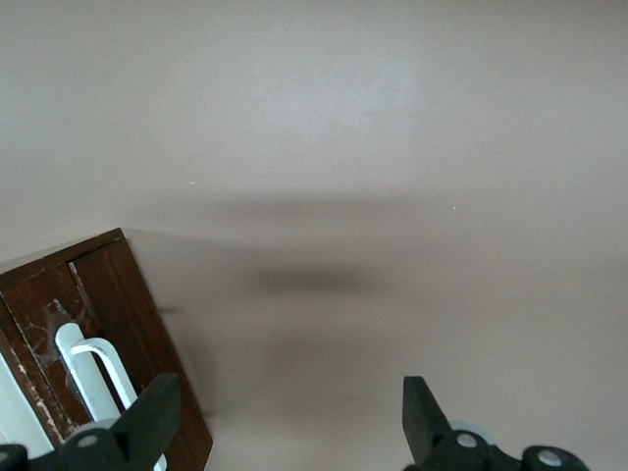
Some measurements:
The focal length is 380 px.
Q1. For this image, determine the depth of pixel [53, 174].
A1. 47.3 cm

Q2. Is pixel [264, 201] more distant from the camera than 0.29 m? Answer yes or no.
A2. yes

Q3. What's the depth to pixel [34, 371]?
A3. 31.7 cm

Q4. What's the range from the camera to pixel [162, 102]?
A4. 44.7 cm

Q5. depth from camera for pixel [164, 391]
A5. 13.0 cm

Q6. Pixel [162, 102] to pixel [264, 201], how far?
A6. 16.6 cm

